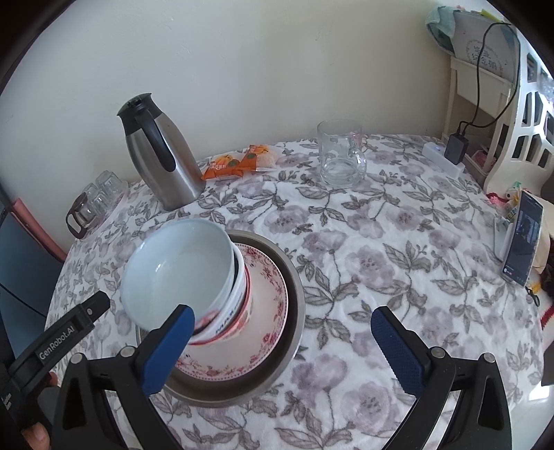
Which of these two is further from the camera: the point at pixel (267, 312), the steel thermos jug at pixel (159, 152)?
The steel thermos jug

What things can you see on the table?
There are bowls and a plate in a round metal dish, a metal thermos jug, clear glass vessels, an orange wrapper, a phone and a black plug with a cable.

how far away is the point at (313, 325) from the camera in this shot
Approximately 26 cm

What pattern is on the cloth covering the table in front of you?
Grey flowers and leaves

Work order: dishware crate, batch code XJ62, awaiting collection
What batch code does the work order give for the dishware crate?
XJ62

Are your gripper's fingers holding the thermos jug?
No, they aren't

